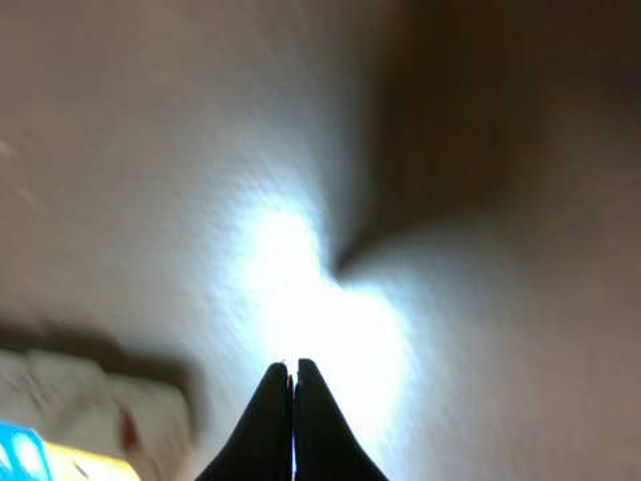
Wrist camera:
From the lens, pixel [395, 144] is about 9.6cm away.
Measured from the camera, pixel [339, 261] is 11.0cm away.
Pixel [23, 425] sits 12.1cm from the camera.
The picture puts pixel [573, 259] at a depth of 9.9cm.
